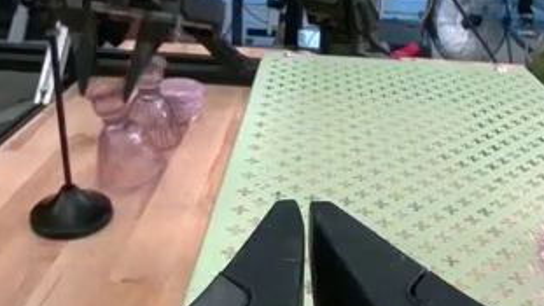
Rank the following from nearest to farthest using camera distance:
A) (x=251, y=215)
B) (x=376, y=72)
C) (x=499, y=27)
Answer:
(x=251, y=215) → (x=376, y=72) → (x=499, y=27)

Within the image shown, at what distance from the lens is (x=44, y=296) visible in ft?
1.308

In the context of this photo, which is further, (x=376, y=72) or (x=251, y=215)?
(x=376, y=72)

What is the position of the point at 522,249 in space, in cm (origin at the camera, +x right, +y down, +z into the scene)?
(10.5, 4.0, 24.2)

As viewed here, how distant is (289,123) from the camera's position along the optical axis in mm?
345

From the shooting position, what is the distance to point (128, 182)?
1.785 feet

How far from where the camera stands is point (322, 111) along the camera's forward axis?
1.197ft

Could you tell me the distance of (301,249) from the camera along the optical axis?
0.278 feet

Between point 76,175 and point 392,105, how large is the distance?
32.4 centimetres

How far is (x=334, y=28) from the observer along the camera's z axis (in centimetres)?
74.8

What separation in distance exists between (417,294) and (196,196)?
0.465 meters

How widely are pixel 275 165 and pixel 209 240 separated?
74mm

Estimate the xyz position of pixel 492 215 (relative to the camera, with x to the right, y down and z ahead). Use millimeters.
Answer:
(101, 29, 263)

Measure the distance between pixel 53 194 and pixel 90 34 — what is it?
0.484 ft

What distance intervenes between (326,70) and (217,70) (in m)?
0.384

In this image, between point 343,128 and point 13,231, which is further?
point 13,231

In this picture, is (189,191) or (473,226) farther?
(189,191)

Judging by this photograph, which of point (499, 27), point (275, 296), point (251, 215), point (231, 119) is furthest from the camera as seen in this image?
point (499, 27)

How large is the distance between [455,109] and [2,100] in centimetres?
57.5

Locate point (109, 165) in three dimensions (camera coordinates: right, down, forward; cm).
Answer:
(-15.6, 1.1, 54.2)

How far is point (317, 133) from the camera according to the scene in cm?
33.5

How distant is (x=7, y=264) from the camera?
1.402ft

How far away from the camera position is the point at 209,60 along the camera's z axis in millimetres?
822
